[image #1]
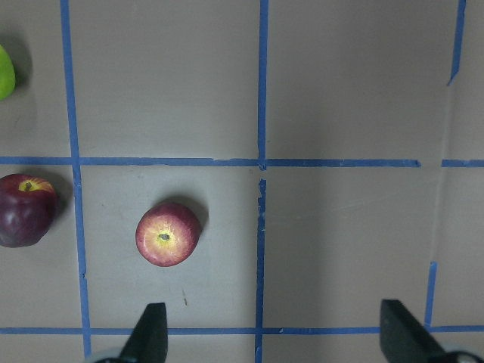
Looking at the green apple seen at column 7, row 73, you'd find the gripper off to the right in this shot.
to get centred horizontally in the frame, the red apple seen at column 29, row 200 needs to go right.
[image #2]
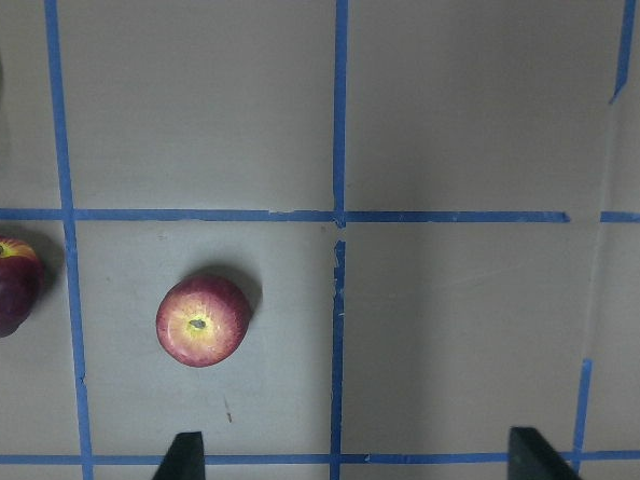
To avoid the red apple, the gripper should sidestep right.
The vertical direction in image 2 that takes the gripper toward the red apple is up.
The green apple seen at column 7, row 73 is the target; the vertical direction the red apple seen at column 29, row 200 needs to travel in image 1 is up.
